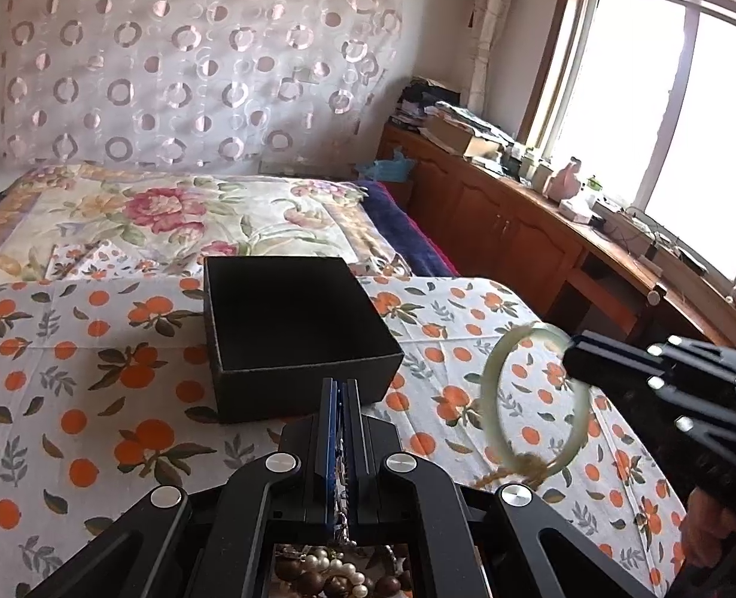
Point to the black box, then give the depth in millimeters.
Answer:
[292, 334], 322 millimeters

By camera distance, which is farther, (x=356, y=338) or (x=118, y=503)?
(x=356, y=338)

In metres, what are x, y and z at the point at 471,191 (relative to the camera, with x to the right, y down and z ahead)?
(0.501, -0.508, 1.663)

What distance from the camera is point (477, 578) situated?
44 millimetres

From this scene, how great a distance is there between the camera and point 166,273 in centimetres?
69.9

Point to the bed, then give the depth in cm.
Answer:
(41, 406), 17.4 cm

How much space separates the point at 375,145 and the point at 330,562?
2356mm

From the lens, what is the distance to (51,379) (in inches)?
7.64

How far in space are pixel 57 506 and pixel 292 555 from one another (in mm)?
146

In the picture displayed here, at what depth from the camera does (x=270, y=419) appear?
0.800 ft

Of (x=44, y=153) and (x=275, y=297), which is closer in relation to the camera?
(x=275, y=297)

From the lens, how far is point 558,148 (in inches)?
69.14

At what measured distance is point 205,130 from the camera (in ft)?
5.664

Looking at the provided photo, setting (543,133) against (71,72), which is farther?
(543,133)

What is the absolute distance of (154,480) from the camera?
0.580ft

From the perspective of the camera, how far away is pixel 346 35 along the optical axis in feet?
5.573

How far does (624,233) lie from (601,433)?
4.632 feet

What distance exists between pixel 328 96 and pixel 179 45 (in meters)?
0.909

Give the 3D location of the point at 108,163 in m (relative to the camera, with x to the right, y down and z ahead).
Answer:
(-1.402, -0.746, 1.540)
